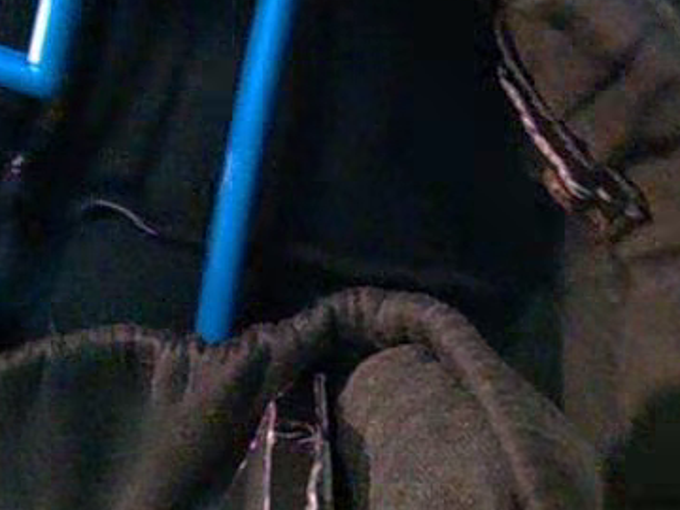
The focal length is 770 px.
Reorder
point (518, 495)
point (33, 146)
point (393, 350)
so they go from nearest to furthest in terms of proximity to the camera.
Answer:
point (518, 495)
point (393, 350)
point (33, 146)

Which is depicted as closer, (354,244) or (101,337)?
(101,337)

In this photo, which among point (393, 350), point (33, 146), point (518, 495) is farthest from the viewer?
point (33, 146)

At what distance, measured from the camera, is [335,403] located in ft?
0.30

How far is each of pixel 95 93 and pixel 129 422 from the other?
0.174 feet

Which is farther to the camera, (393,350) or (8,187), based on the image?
(8,187)

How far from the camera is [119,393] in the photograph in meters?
0.10

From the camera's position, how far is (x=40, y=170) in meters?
0.12

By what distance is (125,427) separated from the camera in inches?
3.99

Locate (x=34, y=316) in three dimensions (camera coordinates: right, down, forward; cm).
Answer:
(-5.1, 1.0, 12.3)

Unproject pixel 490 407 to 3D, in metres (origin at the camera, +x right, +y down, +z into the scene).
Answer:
(0.013, 0.013, 0.068)

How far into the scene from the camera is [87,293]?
4.90 inches

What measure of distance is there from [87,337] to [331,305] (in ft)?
0.11

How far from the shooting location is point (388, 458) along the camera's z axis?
0.08 m

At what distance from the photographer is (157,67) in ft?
0.41

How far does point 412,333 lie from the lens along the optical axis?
0.09 m

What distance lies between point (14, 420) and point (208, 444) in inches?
1.13

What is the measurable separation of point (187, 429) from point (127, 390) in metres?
0.01

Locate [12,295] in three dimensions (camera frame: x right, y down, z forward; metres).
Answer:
(-0.054, 0.007, 0.122)

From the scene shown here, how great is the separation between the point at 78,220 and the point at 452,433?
0.08 meters

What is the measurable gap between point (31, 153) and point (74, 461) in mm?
49

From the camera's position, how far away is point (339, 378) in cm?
9.7

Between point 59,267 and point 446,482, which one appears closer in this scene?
point 446,482
